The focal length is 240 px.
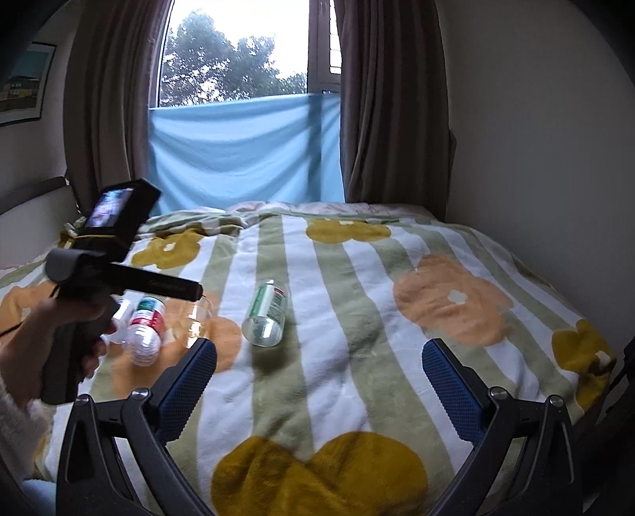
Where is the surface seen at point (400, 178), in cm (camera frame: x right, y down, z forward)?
(42.1, -46.5, 112.2)

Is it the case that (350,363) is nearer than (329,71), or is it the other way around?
(350,363)

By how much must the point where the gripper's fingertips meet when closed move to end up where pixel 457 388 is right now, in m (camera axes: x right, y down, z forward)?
(0.053, 0.009, -0.054)

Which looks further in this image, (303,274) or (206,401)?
(303,274)

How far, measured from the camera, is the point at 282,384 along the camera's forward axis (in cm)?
28.8

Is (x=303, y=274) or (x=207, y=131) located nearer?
(x=303, y=274)

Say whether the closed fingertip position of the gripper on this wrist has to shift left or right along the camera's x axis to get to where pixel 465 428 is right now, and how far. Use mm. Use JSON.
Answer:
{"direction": "right", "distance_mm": 53}

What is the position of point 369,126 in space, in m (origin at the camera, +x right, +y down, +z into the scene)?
(0.240, -0.659, 0.962)

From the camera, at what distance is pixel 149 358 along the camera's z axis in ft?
0.948

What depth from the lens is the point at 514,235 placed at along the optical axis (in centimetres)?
70.8

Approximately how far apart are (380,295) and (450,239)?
30.4cm

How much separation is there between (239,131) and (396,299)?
1.120 meters

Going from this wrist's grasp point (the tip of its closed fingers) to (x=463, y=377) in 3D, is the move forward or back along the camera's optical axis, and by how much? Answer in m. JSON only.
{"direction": "back", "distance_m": 0.054}

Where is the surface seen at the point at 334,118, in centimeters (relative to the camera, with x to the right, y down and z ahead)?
(9.1, -79.8, 110.5)

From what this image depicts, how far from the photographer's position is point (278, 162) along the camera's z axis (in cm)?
116.8

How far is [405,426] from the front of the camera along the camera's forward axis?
0.755 feet

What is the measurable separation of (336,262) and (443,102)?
108.1cm

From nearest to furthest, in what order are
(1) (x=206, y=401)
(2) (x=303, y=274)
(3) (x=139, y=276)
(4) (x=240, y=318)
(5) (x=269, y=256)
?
(3) (x=139, y=276) < (1) (x=206, y=401) < (4) (x=240, y=318) < (2) (x=303, y=274) < (5) (x=269, y=256)

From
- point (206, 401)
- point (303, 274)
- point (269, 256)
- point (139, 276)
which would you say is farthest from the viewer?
point (269, 256)

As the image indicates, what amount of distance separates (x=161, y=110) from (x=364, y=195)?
1187mm

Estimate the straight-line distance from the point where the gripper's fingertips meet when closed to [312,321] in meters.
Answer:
0.286

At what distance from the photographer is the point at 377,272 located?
527 millimetres

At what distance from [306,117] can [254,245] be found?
2.789ft

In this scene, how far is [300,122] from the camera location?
1093 mm

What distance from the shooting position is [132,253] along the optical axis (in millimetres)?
623

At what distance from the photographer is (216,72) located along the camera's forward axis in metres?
0.898

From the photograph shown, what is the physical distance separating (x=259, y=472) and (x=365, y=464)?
0.364 feet
